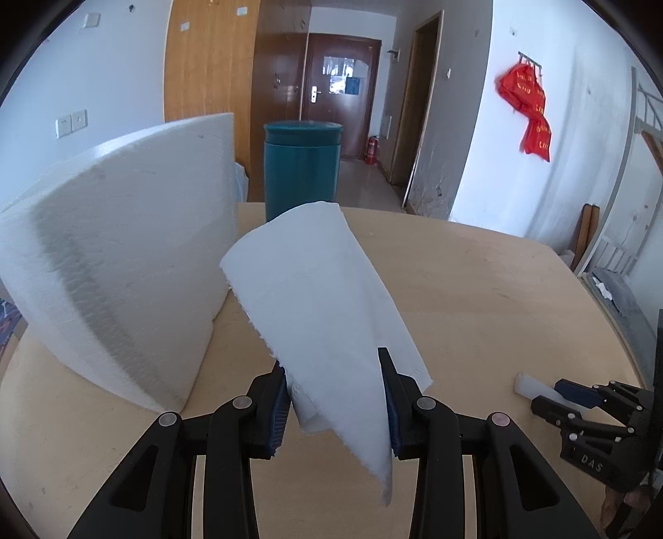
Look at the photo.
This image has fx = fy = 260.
[request] what is distance of the white paper towel sheet located at (315,290) to the camera
[reply] Around 94 millimetres.
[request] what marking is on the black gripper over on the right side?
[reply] it has the letters "das" printed on it in white.
[request] Where along the depth axis is the teal cup located at (303,170), counting from the camera?
[reply] It's about 233 millimetres away.
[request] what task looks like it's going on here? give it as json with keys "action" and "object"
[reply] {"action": "holding up or moving with a gripper", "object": "white paper sheet"}
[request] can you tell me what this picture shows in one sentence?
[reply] a black two-jaw gripper holds a white paper sheet over a light wooden table, with a big white foam-like block, a teal container and another gripper nearby, in a room with white walls and a brown door.
[request] How far is the cylinder located at (528,384) from me, looking through this camera?
[reply] I'd estimate 177 millimetres.
[request] Depth of the thick white foam slab located at (116,270) from the viewer?
[reply] 81 millimetres or so.
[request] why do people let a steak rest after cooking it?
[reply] resting helps the meat hold on to its juices when you cut it.
